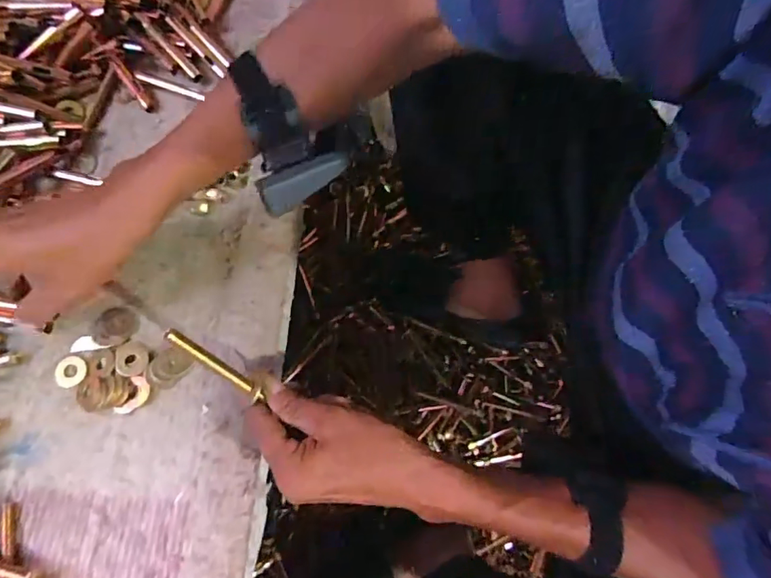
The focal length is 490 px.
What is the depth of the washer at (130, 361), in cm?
39.4
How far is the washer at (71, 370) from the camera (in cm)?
39.3
